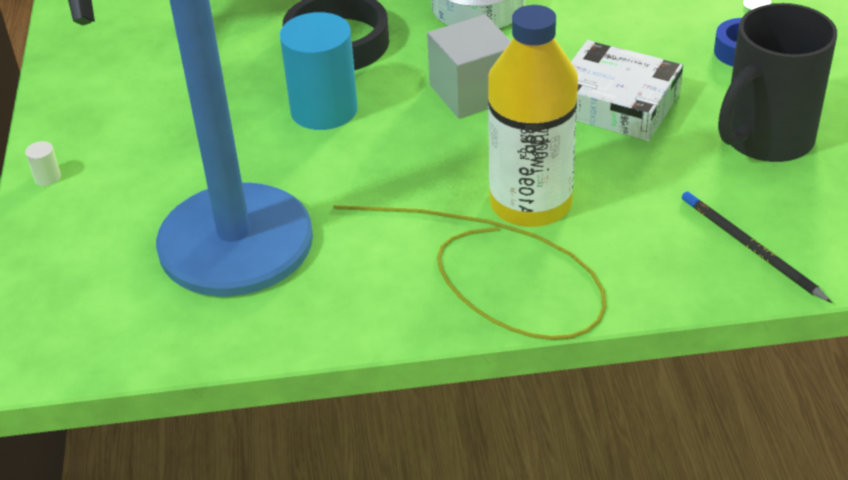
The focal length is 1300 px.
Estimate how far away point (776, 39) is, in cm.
101.5
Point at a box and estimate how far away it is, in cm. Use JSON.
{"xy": [624, 89], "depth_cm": 103.9}
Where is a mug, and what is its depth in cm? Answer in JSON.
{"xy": [778, 82], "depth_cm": 96.1}
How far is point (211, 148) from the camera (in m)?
0.890
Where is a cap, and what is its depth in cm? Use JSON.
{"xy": [43, 163], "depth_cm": 101.1}
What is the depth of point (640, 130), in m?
1.032
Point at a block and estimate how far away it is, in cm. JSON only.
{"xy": [464, 63], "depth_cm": 103.2}
